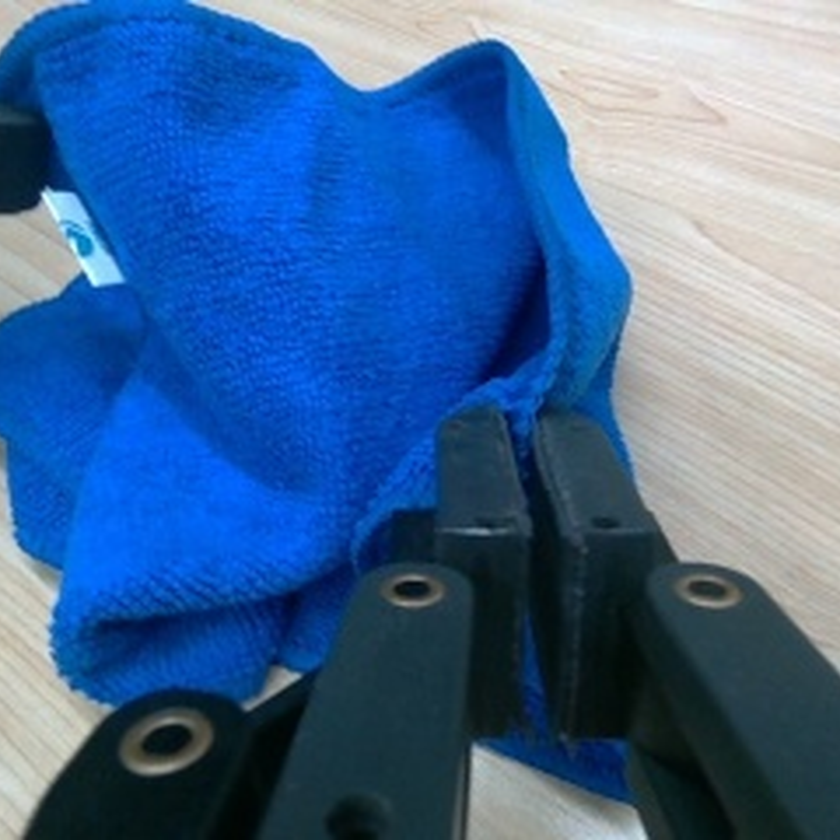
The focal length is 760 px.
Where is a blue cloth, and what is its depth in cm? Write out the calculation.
Location: (379, 278)
Opposite edges: (249, 689), (323, 64)
Apparent size = sqrt((323 - 249)^2 + (689 - 64)^2) = 629 px
Physical size ≈ 12.6 cm
Depth = focal length * physical size / apparent size = 760 * 12.6 / 629 = 15.2 cm
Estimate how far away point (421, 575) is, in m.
0.07
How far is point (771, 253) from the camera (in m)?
0.20
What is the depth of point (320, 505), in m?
0.14
